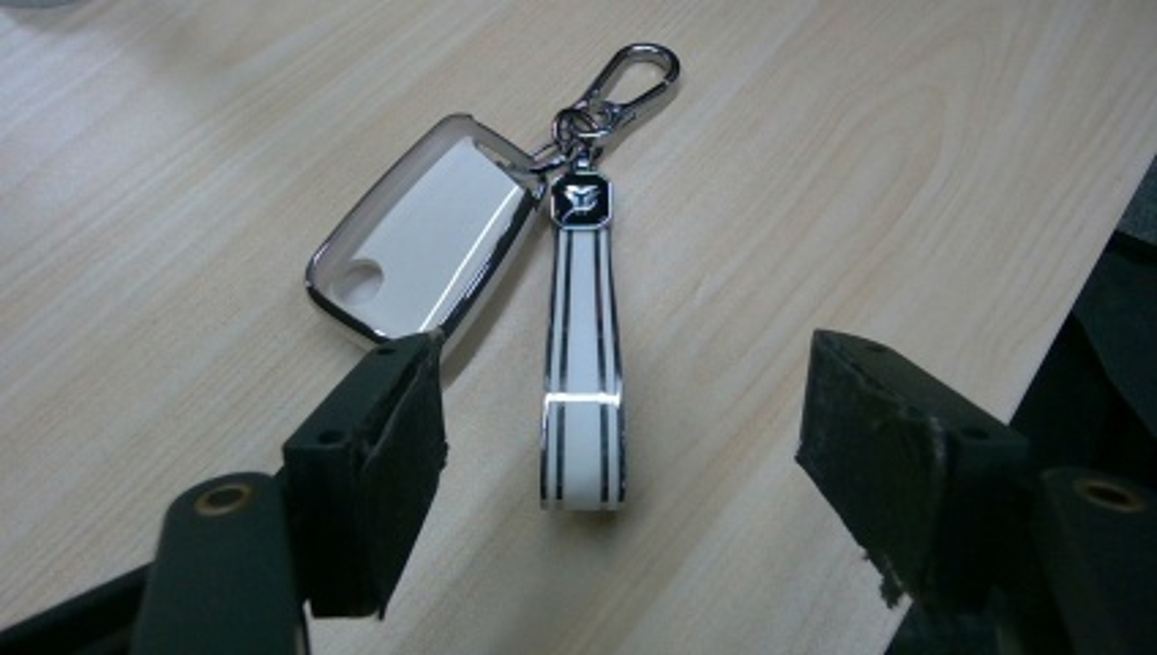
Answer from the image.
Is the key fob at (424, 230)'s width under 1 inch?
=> No
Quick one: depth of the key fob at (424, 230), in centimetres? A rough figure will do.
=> Approx. 15 centimetres
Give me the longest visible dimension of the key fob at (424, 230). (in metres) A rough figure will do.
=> Approx. 0.06 metres
